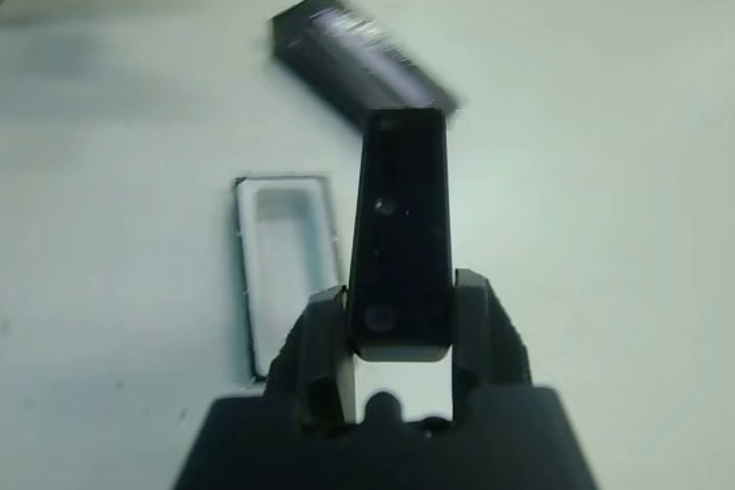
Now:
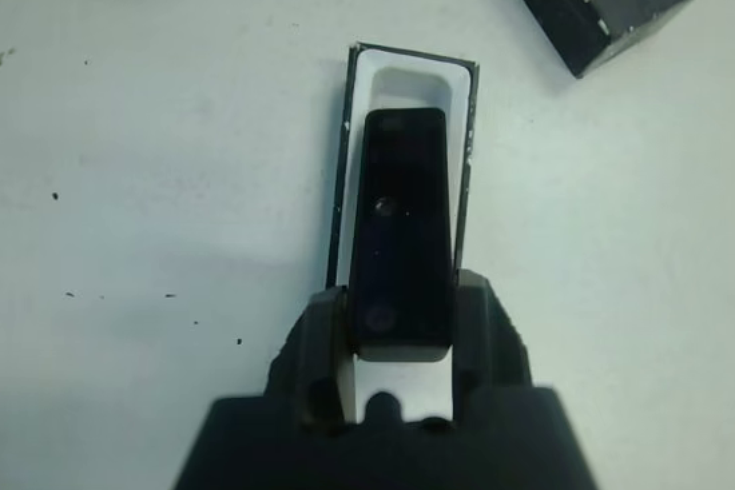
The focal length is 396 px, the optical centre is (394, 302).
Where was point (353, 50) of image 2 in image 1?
[233, 181]
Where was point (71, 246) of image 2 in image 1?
[16, 374]
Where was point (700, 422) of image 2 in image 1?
[560, 390]
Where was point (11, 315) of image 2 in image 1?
out of view
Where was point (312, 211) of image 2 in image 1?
[224, 301]
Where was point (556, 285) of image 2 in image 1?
hidden
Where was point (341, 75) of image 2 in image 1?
[228, 199]
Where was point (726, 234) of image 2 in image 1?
[533, 253]
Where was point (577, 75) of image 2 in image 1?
hidden
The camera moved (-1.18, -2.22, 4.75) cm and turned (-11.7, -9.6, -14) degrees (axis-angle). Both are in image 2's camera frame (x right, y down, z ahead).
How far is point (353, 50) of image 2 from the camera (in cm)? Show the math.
Same point in image 1: (233, 181)
Lens distortion: small
Without the rotation = (233, 181) rotated by (11.7, 9.6, 14) degrees = (339, 64)
Shift in x = 339 − 353 = -14 px
Pixels from centre = 339 − 394 = -55 px
Depth = (focal length × move right − pixels from centre × move ahead) ÷ shift = (396 × (-1.18) − (-55) × 4.75) ÷ (-14) = (-467.28 − (-261.25)) ÷ (-14) = -206.03 ÷ (-14) = 14.7 cm
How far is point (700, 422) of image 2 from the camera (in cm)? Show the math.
Same point in image 1: (560, 390)
Lens distortion: small
Without the rotation = (560, 390) rotated by (11.7, 9.6, 14) degrees = (618, 360)
Shift in x = 618 − 700 = -82 px
Pixels from centre = 618 − 394 = 224 px
Depth = (focal length × move right − pixels from centre × move ahead) ÷ shift = (396 × (-1.18) − 224 × 4.75) ÷ (-82) = (-467.28 − 1064) ÷ (-82) = -1531.28 ÷ (-82) = 18.7 cm
